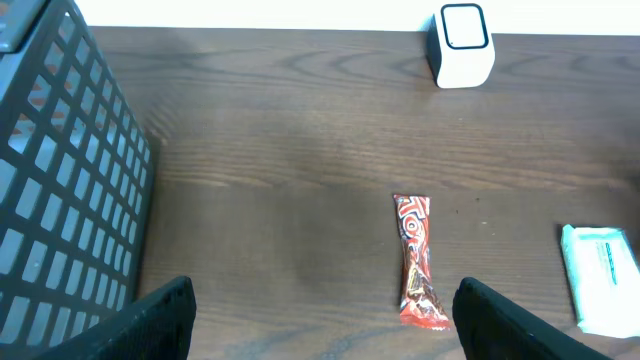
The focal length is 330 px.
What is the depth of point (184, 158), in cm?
47.9
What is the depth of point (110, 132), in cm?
32.8
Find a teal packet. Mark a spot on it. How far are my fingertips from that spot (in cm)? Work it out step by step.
Where the fingertips would meet: pixel (319, 295), depth ≈ 9.5 cm
Teal packet: pixel (603, 273), depth ≈ 39.2 cm
Ahead = object depth - fingertip depth = 39.2 - 9.5 = 29.7 cm
Right of the fingertips ≈ 34.4 cm
Down from the fingertips ≈ 8.0 cm
Straight-line distance = √(ahead² + right² + down²) = √(29.7² + 34.4² + 8.0²) = 46.1 cm
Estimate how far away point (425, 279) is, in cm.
37.1
